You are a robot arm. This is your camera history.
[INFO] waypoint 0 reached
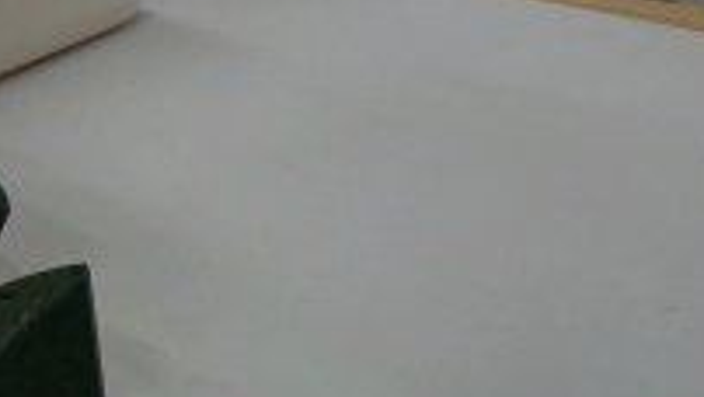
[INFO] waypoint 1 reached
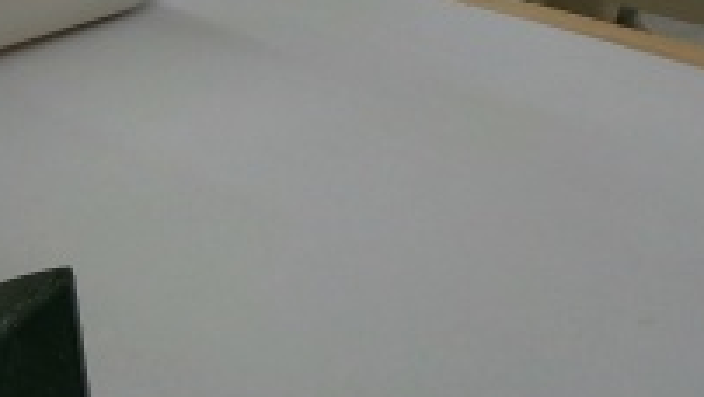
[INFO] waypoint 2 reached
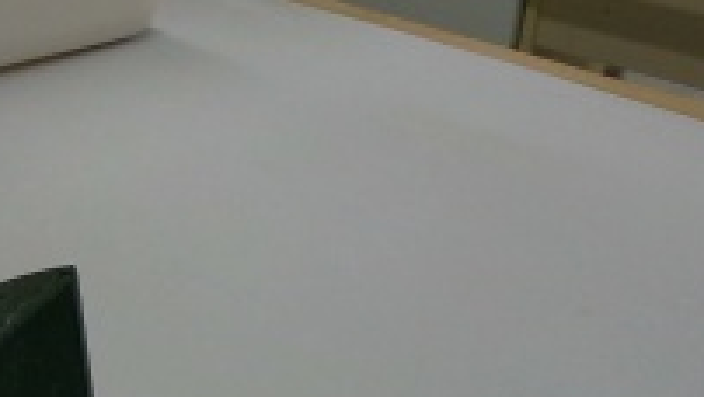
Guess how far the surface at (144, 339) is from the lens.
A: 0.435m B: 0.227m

B: 0.227m

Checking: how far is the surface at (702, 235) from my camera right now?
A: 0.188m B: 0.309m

B: 0.309m

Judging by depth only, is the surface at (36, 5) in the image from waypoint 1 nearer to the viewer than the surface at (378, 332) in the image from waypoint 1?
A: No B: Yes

A: No

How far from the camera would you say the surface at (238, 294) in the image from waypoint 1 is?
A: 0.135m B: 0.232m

B: 0.232m

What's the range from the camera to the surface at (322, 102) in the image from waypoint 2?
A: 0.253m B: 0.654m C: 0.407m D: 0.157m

C: 0.407m

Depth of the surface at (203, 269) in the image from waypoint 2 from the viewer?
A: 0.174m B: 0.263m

B: 0.263m

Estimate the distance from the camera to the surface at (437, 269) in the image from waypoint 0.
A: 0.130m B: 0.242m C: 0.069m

B: 0.242m

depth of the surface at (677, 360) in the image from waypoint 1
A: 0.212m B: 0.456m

A: 0.212m

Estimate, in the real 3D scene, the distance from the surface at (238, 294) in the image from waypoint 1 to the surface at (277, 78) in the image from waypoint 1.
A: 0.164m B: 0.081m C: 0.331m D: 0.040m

A: 0.164m

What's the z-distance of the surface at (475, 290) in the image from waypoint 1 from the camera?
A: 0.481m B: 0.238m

B: 0.238m

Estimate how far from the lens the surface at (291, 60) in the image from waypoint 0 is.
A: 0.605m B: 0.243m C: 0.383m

C: 0.383m

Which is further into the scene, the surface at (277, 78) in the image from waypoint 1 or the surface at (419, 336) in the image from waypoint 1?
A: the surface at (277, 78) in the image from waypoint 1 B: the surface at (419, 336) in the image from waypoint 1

A: the surface at (277, 78) in the image from waypoint 1

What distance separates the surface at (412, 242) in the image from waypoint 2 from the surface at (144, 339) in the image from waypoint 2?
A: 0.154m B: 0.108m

B: 0.108m

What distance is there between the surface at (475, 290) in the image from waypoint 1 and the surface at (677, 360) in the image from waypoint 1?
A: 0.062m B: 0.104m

A: 0.062m

